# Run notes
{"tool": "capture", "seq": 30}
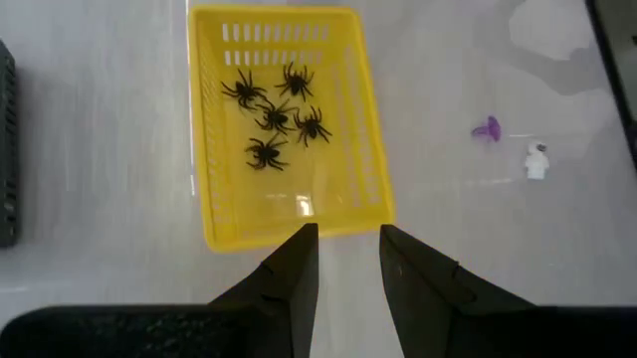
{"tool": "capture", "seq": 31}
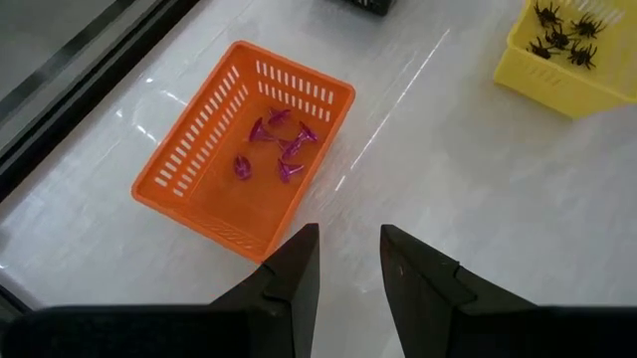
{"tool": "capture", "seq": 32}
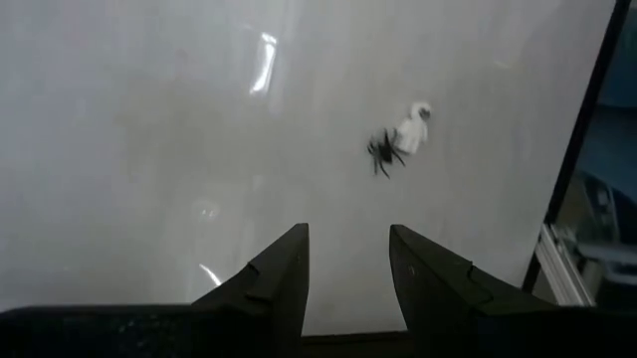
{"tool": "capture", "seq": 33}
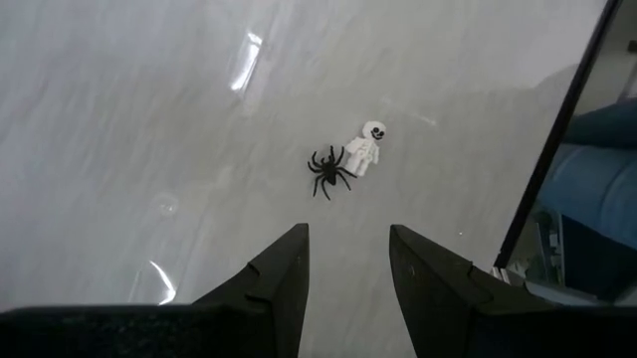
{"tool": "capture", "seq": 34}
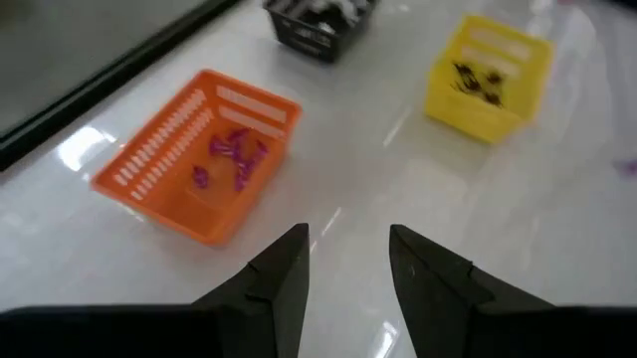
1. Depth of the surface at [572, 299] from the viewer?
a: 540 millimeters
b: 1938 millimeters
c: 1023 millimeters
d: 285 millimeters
d
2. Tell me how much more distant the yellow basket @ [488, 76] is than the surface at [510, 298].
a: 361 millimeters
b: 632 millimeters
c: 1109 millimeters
a
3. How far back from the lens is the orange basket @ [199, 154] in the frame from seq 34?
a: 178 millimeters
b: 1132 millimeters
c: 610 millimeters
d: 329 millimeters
d
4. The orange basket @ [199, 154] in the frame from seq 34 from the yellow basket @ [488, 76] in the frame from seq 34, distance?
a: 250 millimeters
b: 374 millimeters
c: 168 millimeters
b
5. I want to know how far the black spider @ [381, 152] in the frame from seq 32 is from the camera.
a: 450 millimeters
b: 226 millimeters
b
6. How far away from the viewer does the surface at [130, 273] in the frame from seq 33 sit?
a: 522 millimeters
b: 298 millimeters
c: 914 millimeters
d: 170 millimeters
d
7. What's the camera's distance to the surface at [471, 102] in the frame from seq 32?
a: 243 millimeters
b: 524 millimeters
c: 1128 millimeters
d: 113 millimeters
a
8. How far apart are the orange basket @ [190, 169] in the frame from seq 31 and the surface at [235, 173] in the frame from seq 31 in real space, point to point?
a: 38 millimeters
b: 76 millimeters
a
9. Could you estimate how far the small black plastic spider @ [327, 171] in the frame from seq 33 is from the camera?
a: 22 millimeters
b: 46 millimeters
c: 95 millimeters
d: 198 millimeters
d
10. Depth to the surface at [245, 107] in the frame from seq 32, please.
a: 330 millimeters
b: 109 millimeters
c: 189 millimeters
c
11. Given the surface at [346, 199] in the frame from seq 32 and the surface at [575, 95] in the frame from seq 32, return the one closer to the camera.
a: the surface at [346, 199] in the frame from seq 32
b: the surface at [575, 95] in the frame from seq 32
a
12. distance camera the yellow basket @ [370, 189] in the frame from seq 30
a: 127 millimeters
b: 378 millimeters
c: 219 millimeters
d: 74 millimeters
c
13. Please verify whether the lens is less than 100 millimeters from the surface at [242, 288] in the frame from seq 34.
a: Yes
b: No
a
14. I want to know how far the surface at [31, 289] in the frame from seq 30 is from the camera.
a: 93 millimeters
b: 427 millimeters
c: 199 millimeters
c
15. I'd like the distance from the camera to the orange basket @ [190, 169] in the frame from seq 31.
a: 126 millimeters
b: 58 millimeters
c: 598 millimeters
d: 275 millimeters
d
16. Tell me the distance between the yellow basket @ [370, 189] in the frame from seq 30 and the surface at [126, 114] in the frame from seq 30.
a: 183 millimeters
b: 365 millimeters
a
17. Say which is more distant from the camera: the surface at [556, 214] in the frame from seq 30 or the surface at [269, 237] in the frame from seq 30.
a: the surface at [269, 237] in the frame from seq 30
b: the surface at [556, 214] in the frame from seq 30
b
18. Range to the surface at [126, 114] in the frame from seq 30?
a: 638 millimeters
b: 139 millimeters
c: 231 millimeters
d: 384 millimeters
c
